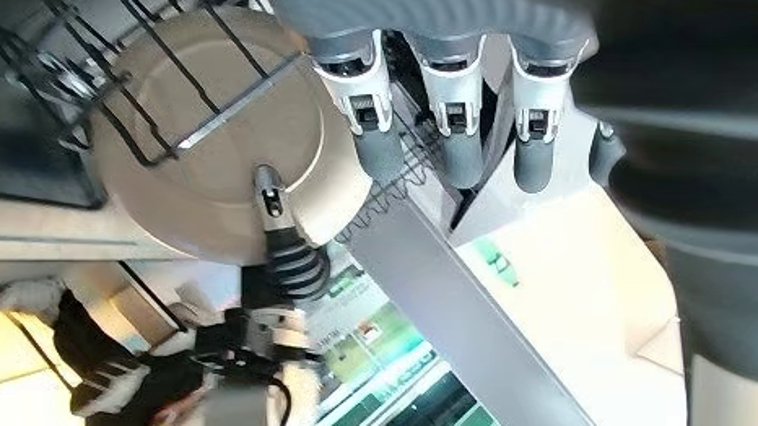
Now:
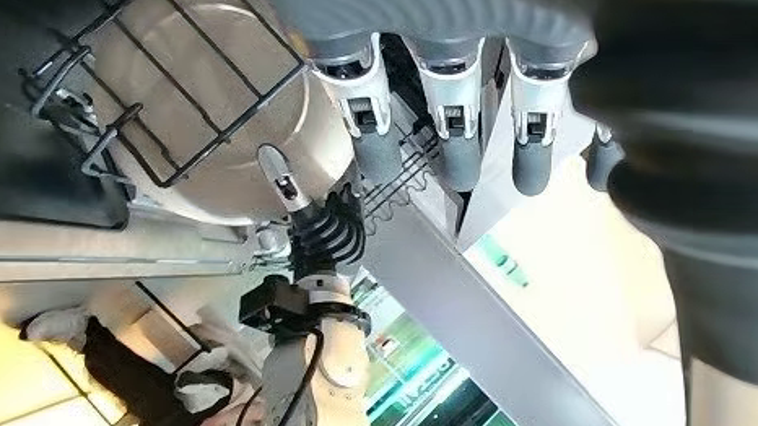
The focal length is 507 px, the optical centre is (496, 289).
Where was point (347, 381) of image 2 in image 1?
moved
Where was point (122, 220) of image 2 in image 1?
[101, 199]
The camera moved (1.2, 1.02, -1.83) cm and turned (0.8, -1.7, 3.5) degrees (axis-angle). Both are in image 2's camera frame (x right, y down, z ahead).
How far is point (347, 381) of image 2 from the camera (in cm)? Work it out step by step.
In image 1: it moved, so can't triangulate
Depth by eye ≈ 34.5 cm
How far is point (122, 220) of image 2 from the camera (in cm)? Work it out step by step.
In image 1: (101, 199)
Lens distortion: small
Without the rotation = (101, 199) rotated by (-0.8, 1.7, -3.5) degrees = (121, 231)
Disparity in y = 231 − 220 = 11 px
Pixels from centre = 231 − 289 = -58 px
Depth = (focal length × move down − pixels from centre × move ahead) / disparity = (507 × 1.02 − (-58) × (-1.83)) / 11 = (517.14 − 106.14) / 11 = 411 / 11 = 37.4 cm
